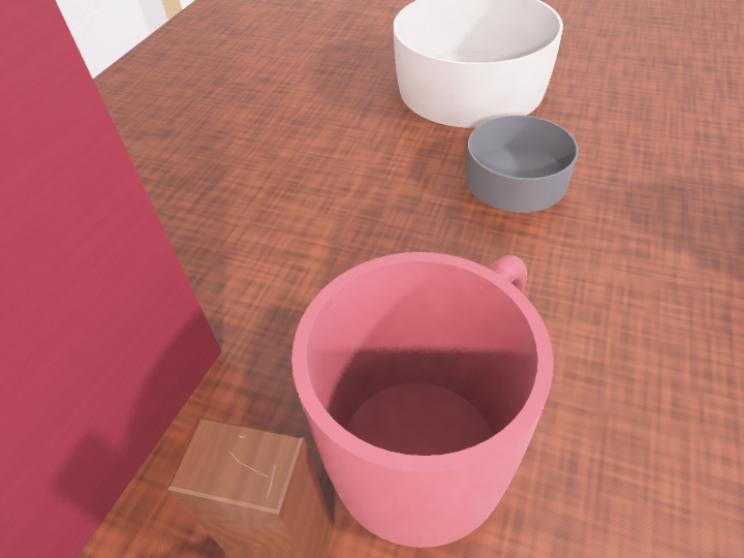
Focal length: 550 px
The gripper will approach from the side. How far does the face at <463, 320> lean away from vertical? about 1 degree
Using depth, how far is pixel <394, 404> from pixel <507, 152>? about 19.7 cm
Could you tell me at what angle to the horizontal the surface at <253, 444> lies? about 0 degrees
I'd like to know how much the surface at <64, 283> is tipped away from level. about 90 degrees
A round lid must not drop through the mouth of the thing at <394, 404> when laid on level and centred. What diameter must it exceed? about 7.1 cm
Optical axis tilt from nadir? about 41 degrees
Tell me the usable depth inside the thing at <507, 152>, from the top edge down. about 2.3 cm
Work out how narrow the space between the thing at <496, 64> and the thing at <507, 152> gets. about 2.4 cm
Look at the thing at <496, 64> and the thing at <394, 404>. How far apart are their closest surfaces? about 17.6 cm
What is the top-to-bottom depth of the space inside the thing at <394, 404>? about 8.0 cm
